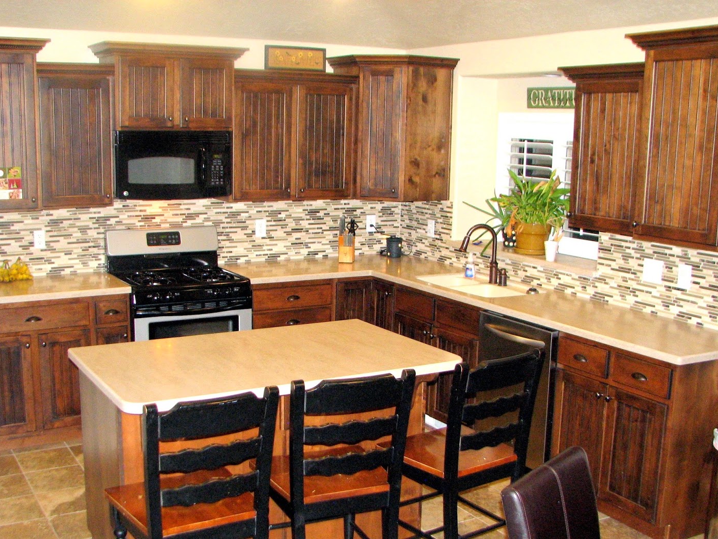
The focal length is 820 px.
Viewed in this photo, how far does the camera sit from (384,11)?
4.95m

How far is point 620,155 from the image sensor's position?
164 inches

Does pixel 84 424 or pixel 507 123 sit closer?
pixel 84 424

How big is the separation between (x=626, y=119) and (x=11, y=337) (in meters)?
3.48

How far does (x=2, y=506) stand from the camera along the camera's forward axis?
13.0 ft

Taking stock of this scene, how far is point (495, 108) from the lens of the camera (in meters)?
5.74

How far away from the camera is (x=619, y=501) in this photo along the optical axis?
3857 millimetres

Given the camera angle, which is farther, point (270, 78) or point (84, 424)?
point (270, 78)

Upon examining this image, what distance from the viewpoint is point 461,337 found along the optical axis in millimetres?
4795

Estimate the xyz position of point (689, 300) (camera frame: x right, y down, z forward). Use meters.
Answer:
(1.67, 0.16, 4.14)

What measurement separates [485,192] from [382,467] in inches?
129

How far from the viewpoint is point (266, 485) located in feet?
8.40

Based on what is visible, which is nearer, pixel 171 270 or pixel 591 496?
pixel 591 496

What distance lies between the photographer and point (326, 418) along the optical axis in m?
3.20

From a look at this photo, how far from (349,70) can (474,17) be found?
1156 mm

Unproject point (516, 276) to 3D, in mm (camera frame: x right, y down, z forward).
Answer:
(1004, 46, 5221)

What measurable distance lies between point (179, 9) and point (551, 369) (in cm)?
291

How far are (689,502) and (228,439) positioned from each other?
7.03ft

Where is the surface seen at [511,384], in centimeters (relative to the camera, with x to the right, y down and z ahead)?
(54, 41, 292)

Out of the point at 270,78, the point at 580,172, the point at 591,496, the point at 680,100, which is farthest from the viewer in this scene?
the point at 270,78

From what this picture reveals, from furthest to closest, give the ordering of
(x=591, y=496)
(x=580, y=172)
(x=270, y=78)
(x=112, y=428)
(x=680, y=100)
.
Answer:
(x=270, y=78) > (x=580, y=172) > (x=680, y=100) > (x=112, y=428) > (x=591, y=496)

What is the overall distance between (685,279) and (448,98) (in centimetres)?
218

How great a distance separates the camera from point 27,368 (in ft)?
15.1
